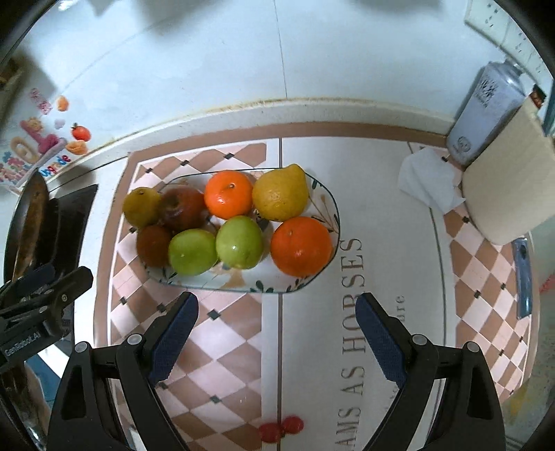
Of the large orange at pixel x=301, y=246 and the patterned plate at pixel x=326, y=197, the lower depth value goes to the large orange.
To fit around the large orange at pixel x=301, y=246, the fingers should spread 63mm.
